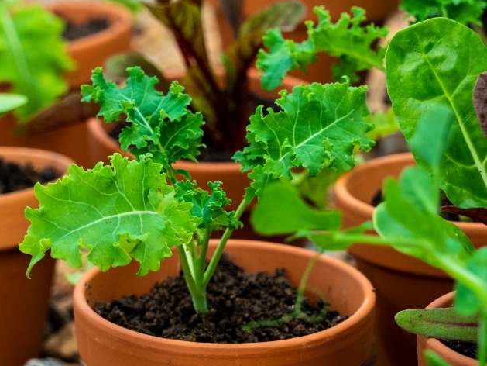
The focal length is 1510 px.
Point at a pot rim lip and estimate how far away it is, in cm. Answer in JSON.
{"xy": [238, 347], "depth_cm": 51.3}
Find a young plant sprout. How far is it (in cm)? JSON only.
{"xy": [168, 191], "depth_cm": 51.6}
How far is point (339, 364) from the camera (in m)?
0.529
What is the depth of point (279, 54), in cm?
59.3
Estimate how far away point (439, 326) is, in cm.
50.0
